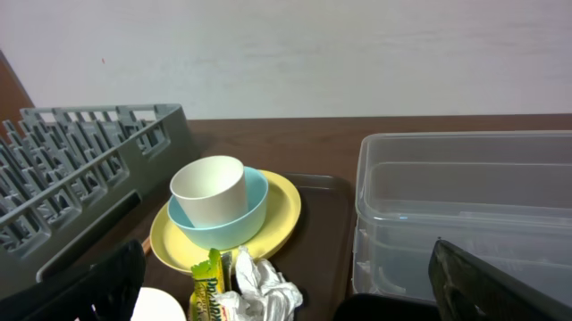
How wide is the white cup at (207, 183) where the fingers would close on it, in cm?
Maybe 6.7 centimeters.
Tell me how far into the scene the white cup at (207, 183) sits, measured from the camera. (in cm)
Somewhere near 32.1 centimeters.
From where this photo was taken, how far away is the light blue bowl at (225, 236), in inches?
Looks like 12.0 inches.
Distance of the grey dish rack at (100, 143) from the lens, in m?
I'd estimate 0.593 meters.
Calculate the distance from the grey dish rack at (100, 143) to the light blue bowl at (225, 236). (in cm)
approx 44.3 centimeters
